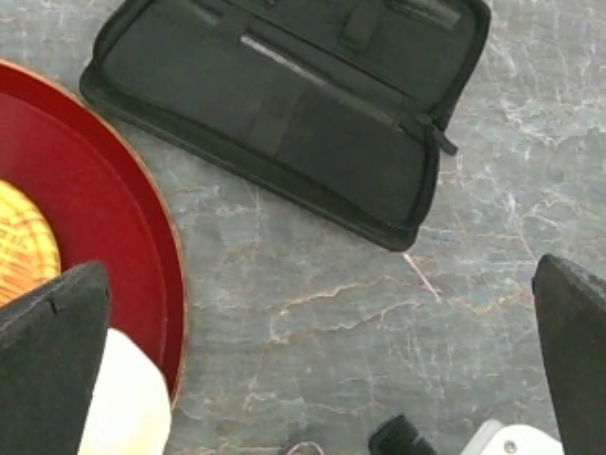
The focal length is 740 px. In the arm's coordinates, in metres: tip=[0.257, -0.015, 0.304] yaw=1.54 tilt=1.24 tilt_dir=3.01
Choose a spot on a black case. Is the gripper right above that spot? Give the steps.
Black case: pixel (287, 48)
Where the gripper would land: (188, 394)
Error right in the image ≈ 0.049 m
Error up in the image ≈ 0.221 m
Image right, in the arm's axes = (cos(yaw), sin(yaw)) = (cos(1.54), sin(1.54)) = (0.031, 1.000)
Image up, in the arm's axes = (-sin(yaw), cos(yaw)) = (-1.000, 0.031)
Move = error right * image right + error up * image up = 0.049 * (0.031, 1.000) + 0.221 * (-1.000, 0.031) = (-0.219, 0.056) m
Goal = tip + move = (0.257, -0.015) + (-0.219, 0.056) = (0.038, 0.041) m
Length of the move = sqrt((-0.219)^2 + 0.056^2) = 0.226 m
Lined up (within 0.02 m)? 0.226 >= 0.02, so no
